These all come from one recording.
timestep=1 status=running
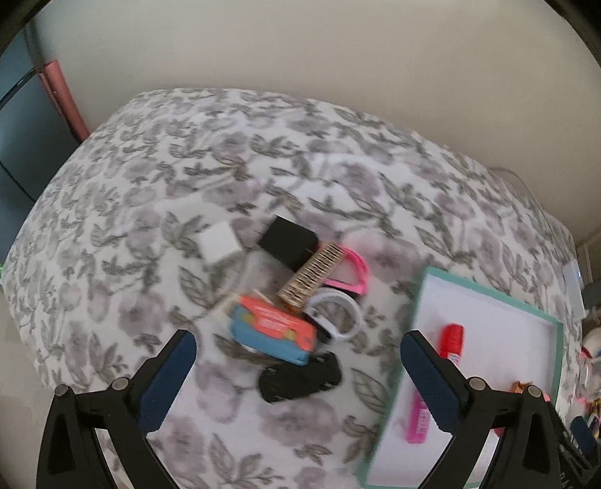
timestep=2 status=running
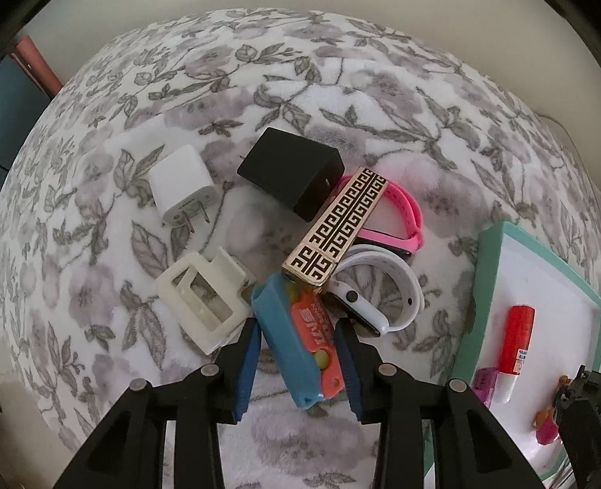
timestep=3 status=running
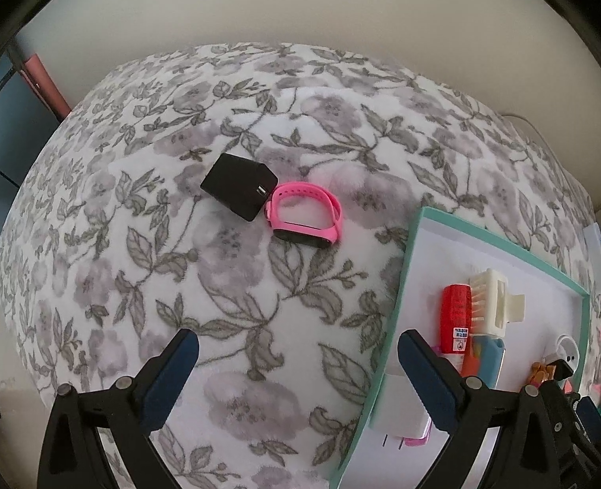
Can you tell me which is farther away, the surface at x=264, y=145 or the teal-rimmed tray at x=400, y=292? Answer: The surface at x=264, y=145.
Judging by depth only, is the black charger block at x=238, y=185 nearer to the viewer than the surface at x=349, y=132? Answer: Yes.
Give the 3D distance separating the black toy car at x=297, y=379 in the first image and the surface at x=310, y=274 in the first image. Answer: 0.094 meters.
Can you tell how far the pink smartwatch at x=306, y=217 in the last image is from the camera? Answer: 0.197 meters.
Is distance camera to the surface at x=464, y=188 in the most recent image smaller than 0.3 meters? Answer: Yes.
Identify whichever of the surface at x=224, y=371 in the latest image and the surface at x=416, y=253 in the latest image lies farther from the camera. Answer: The surface at x=416, y=253 in the latest image.
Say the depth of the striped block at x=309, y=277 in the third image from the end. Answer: 0.215 meters.
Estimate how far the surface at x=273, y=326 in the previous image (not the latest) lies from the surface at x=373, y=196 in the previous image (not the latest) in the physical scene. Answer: 0.085 meters.
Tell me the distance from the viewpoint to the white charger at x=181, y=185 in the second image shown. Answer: 0.135 meters.
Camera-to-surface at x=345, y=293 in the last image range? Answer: 0.174 meters.
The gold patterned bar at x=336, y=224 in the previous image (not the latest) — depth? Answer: 0.118 meters.
